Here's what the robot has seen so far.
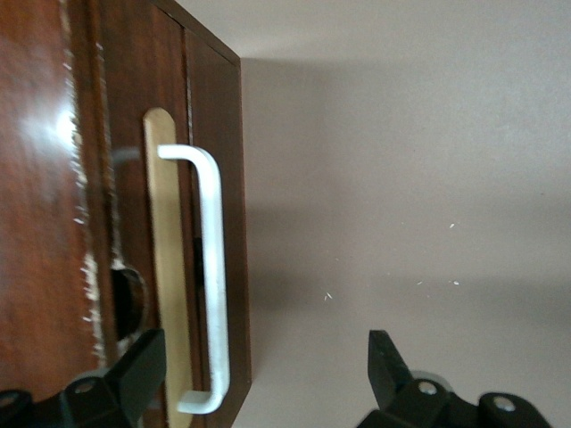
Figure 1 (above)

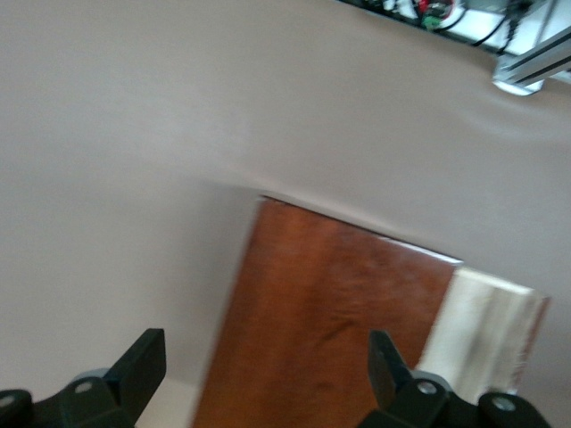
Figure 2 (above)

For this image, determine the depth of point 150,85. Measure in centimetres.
62.1 centimeters
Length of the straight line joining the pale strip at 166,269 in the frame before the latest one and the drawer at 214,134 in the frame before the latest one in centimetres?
11.7 centimeters
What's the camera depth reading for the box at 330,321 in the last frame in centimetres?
42.8 centimeters
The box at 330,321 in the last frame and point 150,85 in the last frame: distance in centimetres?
51.4 centimeters
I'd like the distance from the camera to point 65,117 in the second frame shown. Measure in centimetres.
63.1 centimeters
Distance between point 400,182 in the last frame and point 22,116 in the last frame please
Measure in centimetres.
70.5 centimeters
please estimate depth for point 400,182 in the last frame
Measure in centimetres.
62.0 centimeters
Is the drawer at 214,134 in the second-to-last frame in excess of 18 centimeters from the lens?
yes
